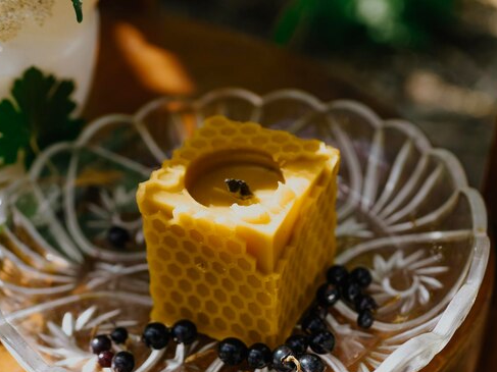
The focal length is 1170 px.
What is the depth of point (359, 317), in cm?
51.6
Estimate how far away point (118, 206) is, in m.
0.586
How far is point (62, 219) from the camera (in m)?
0.574
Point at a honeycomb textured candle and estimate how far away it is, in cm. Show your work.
Location: (240, 234)
Edge pixels: (209, 334), (270, 130)
Apparent size = √((270 − 209)² + (334 − 130)²) = 213 px
True size ≈ 9.0 cm
Depth = focal length × true size / apparent size = 1170 × 9.0 / 213 = 49.4 cm
